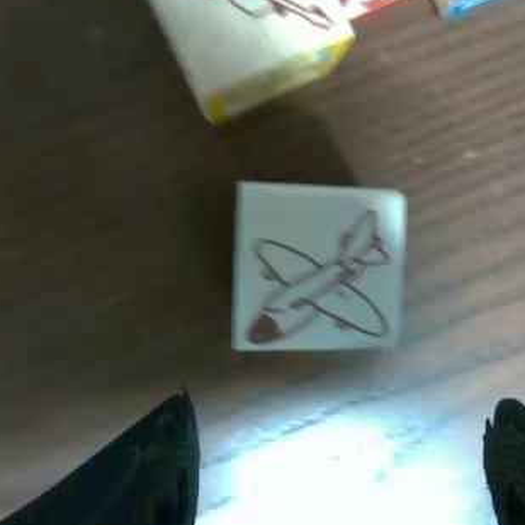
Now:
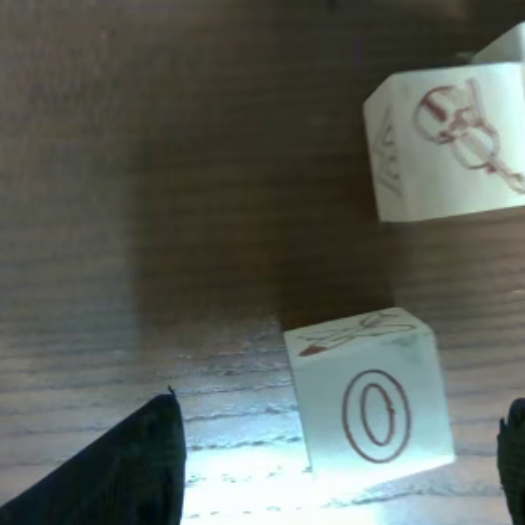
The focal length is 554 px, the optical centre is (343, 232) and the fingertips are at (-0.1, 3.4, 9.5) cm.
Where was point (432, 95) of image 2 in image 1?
out of view
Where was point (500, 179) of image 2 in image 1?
[299, 19]
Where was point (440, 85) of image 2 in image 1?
out of view
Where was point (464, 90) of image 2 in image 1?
out of view
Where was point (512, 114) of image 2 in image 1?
out of view
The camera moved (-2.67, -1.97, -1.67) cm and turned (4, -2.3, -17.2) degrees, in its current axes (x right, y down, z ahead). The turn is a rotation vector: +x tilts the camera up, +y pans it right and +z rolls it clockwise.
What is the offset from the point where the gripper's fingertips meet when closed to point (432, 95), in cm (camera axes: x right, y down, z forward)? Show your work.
In image 1: out of view, so can't triangulate
Depth ≈ 11.3 cm
Right of the camera = (x - centre x) × depth / focal length = (432 - 343) × 11.3 / 554 = 1.8 cm
Down from the camera = (y - centre y) × depth / focal length = (95 - 232) × 11.3 / 554 = -2.8 cm
From the fingertips = (right, down, depth) - fingertips = (1.8, -2.8, 11.3) - (-0.1, 3.4, 9.5) = (1.9, -6.2, 1.8) cm
Would the fingertips close on that exact spot? no
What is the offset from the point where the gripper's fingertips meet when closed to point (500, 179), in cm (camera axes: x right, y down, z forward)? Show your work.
In image 1: (299, 19)
Lens distortion: small
Without the rotation = (299, 19) rotated by (-4, 2.3, 17.2) degrees = (379, 62)
Disparity in x = 379 - 500 = -121 px
Pixels from centre = 379 - 343 = 36 px
Depth = (focal length × move right - pixels from centre × move ahead) / disparity = (554 × (-2.67) - 36 × (-1.67)) / (-121) = (-1479.18 - (-60.12)) / (-121) = -1419.06 / (-121) = 11.7 cm
Right of the camera = (x - centre x) × depth / focal length = (500 - 343) × 11.7 / 554 = 3.3 cm
Down from the camera = (y - centre y) × depth / focal length = (179 - 232) × 11.7 / 554 = -1.1 cm
From the fingertips = (right, down, depth) - fingertips = (3.3, -1.1, 11.7) - (-0.1, 3.4, 9.5) = (3.4, -4.5, 2.2) cm
Would the fingertips close on that exact spot? no
